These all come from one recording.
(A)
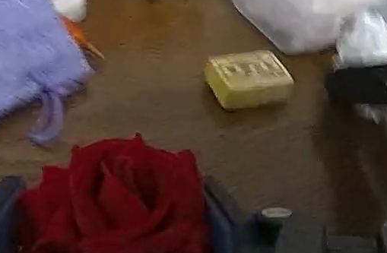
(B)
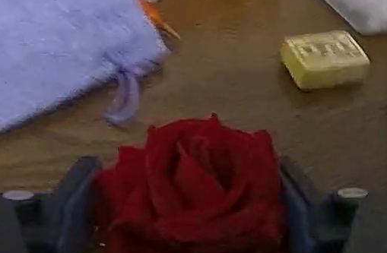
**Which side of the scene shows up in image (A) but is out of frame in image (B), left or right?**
Right

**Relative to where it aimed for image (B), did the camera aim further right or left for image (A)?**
Right

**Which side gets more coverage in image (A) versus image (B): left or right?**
Right

